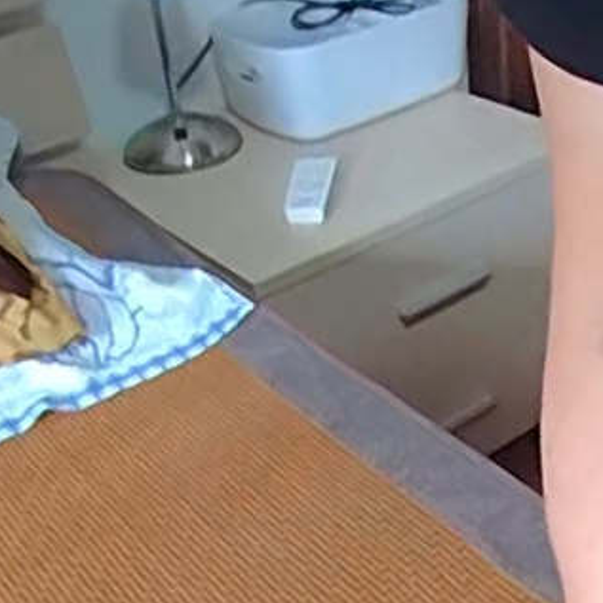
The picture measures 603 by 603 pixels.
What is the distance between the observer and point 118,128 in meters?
1.279

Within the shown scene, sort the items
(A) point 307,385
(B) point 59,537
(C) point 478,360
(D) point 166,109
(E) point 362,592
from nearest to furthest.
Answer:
(E) point 362,592 < (B) point 59,537 < (A) point 307,385 < (C) point 478,360 < (D) point 166,109

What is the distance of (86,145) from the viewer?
48.15 inches

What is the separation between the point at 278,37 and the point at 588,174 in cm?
108.2

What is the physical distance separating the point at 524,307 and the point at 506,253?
69mm

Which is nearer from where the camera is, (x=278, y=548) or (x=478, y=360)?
(x=278, y=548)

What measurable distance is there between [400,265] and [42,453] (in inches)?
18.35

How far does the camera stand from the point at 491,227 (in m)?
1.195

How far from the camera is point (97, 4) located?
48.98 inches

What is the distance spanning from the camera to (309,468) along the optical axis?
2.338 feet

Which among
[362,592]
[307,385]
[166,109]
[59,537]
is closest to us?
[362,592]

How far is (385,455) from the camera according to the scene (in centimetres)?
70.4

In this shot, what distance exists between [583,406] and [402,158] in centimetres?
85.6

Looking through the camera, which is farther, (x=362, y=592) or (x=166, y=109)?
(x=166, y=109)

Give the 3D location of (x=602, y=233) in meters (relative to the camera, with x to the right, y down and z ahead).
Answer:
(0.093, -0.021, 0.338)

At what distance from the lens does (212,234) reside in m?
1.254

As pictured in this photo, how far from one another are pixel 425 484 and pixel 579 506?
333mm

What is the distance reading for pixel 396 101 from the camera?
1255mm

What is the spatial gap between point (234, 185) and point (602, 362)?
985 mm

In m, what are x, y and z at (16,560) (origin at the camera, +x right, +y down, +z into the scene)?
(-0.176, 0.160, 0.690)

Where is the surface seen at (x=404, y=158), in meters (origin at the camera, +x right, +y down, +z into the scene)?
(0.111, -0.153, 1.188)

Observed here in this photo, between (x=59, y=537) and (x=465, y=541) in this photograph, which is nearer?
(x=465, y=541)

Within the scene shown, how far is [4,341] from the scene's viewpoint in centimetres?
80.5
